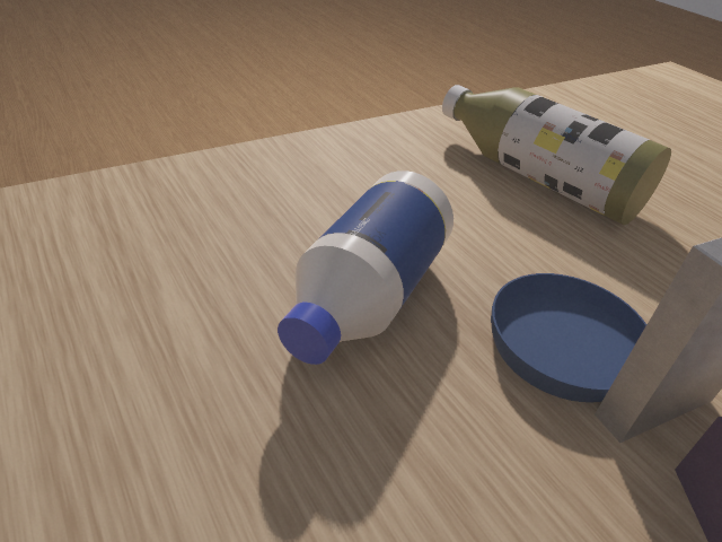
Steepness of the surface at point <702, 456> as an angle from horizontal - 90 deg
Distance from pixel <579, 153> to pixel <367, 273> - 23.5 centimetres
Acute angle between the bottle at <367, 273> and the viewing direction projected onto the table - 23 deg
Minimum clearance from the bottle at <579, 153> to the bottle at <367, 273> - 13.1 centimetres
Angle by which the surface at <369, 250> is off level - 18 deg
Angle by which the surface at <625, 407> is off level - 90 deg
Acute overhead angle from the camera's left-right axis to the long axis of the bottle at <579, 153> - 46 deg
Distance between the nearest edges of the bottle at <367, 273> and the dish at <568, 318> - 4.4 centimetres
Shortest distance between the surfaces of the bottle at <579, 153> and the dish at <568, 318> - 9.2 centimetres
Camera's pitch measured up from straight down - 50 deg
